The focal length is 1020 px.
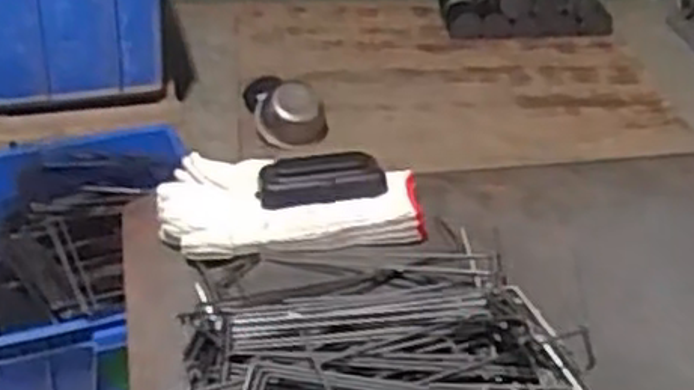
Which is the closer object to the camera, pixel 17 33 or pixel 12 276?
pixel 12 276

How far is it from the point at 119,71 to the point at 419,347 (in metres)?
1.711

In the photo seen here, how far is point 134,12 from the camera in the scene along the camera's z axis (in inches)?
84.43

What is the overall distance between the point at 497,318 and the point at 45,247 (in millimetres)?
1079

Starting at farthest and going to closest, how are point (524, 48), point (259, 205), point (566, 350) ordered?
point (524, 48) > point (259, 205) > point (566, 350)

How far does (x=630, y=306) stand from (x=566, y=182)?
0.659 ft

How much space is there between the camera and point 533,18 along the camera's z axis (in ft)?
8.415

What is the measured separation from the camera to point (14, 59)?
7.322 feet

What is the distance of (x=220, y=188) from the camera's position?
0.865m

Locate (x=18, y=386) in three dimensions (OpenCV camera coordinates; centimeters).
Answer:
(-49.8, 29.0, 154.3)

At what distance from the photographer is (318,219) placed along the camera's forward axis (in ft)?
2.750

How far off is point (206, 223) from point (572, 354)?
0.310 meters

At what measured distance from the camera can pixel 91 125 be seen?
2150mm

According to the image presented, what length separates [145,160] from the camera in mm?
1907

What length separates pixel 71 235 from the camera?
1.621 metres

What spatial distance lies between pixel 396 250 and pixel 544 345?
0.171m

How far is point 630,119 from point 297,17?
880mm

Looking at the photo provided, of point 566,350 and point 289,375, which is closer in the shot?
point 289,375

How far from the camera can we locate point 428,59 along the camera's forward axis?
97.29 inches

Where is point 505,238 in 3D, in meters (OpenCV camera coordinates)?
(0.130, 0.036, 0.851)

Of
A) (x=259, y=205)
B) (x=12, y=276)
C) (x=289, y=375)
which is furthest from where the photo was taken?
(x=12, y=276)

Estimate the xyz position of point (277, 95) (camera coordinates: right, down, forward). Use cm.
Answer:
(-14.5, -20.8, 213.5)
